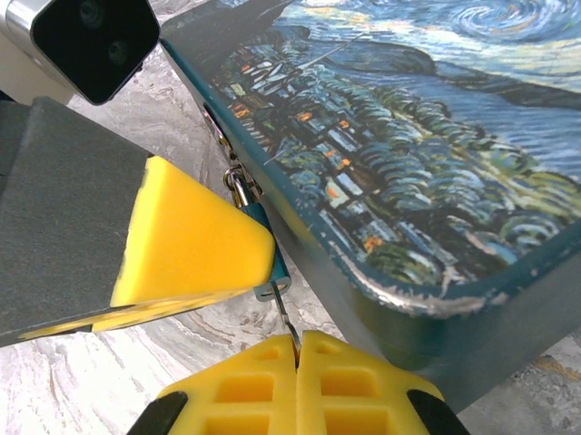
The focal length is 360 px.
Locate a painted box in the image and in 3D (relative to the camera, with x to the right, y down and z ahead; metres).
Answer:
(408,163), at (0.024, -0.011, 0.074)

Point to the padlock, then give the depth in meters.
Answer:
(280,270), 0.098 meters

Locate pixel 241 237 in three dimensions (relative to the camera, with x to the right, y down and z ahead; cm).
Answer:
(-1.3, 0.5, 9.1)

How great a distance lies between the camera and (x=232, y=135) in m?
0.10

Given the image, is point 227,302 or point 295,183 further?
point 227,302

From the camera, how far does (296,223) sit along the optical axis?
7.9 centimetres

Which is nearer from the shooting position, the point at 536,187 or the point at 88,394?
the point at 536,187

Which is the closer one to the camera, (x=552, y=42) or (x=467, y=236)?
(x=467, y=236)

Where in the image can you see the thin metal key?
(284, 322)

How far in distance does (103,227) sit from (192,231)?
0.063 feet

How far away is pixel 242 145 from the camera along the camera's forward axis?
3.70 inches

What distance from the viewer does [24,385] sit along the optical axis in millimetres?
219

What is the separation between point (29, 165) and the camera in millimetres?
80

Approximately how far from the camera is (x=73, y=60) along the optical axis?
121mm

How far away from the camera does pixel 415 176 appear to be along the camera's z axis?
0.07 m

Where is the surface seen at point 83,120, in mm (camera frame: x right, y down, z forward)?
(-50, -24, 84)

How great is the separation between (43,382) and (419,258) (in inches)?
9.82

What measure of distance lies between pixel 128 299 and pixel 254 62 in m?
0.08

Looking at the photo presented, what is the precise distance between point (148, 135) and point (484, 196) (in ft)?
0.97

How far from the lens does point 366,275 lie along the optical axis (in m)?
0.06
